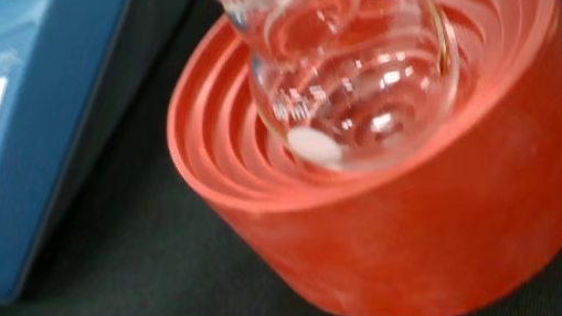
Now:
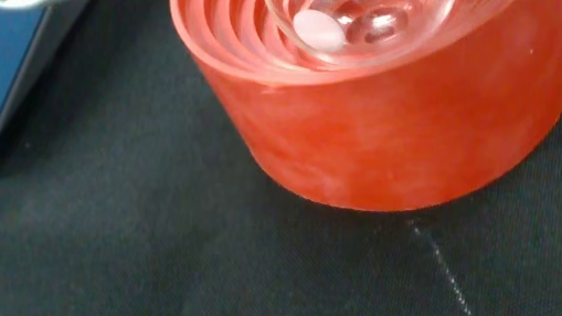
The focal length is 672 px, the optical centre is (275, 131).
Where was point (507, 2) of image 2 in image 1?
[490, 105]
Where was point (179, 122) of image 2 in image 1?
[202, 232]
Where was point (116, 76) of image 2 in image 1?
[145, 187]
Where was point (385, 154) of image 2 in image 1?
[391, 269]
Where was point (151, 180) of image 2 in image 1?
[175, 298]
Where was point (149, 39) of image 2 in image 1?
hidden
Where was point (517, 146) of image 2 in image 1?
[541, 245]
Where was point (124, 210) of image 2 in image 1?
out of view
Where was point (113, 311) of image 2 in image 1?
out of view
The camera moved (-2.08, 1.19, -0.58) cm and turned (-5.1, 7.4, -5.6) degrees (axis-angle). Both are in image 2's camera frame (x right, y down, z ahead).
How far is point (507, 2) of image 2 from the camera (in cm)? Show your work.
Same point in image 1: (490, 105)
Lens distortion: small
Corrected for the turn = (490, 105) rotated by (5.1, -7.4, 5.6) degrees = (403, 63)
Shift in x = 403 − 507 = -104 px
Pixels from centre = 403 − 275 = 128 px
Depth = (focal length × move right − pixels from centre × move ahead) ÷ shift = (672 × (-2.08) − 128 × (-0.58)) ÷ (-104) = (-1397.76 − (-74.24)) ÷ (-104) = -1323.52 ÷ (-104) = 12.7 cm
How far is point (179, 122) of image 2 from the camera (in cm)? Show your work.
Same point in image 1: (202, 232)
Lens distortion: small
Corrected for the turn = (202, 232) rotated by (5.1, -7.4, 5.6) degrees = (107, 161)
Shift in x = 107 − 179 = -72 px
Pixels from centre = 107 − 275 = -168 px
Depth = (focal length × move right − pixels from centre × move ahead) ÷ shift = (672 × (-2.08) − (-168) × (-0.58)) ÷ (-72) = (-1397.76 − 97.44) ÷ (-72) = -1495.2 ÷ (-72) = 20.8 cm
